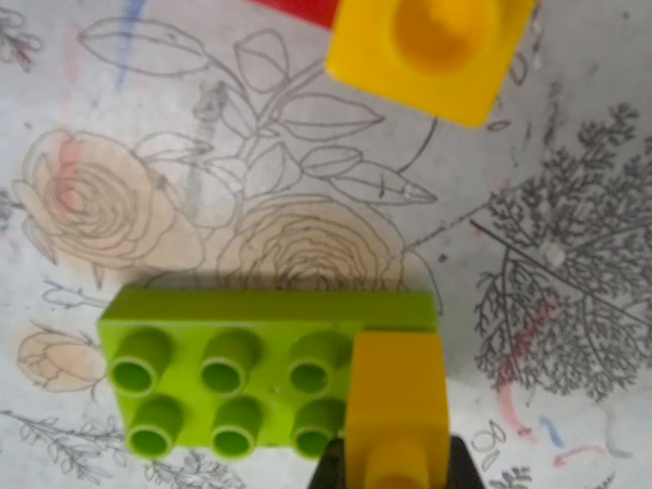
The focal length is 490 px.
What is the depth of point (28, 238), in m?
0.09
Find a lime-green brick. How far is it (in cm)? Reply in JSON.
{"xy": [227, 364], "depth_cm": 9.0}
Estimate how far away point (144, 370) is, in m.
0.10
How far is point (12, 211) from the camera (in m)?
0.09
